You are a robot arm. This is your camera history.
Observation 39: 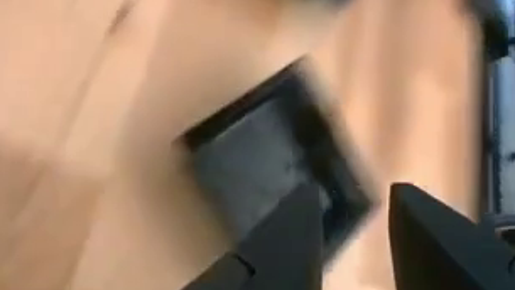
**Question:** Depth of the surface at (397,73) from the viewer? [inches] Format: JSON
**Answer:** {"result_in": 10.3}

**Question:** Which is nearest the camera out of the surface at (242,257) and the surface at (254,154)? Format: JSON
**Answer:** {"result": "surface at (242,257)"}

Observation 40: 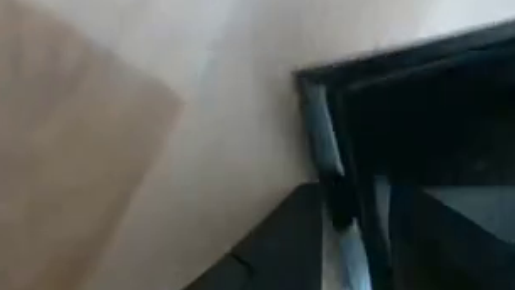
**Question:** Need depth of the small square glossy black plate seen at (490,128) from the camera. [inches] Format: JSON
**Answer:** {"result_in": 4.5}

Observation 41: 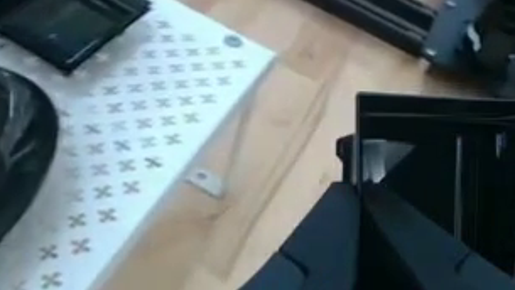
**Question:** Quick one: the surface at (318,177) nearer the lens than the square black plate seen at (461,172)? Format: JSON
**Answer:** {"result": false}

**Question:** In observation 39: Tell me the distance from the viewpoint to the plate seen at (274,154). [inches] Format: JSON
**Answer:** {"result_in": 7.3}

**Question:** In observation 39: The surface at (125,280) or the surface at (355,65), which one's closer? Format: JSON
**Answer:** {"result": "surface at (125,280)"}

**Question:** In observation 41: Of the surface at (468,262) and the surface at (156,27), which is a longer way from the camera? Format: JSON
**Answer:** {"result": "surface at (156,27)"}

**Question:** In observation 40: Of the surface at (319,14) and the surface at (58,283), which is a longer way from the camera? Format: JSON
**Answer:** {"result": "surface at (319,14)"}

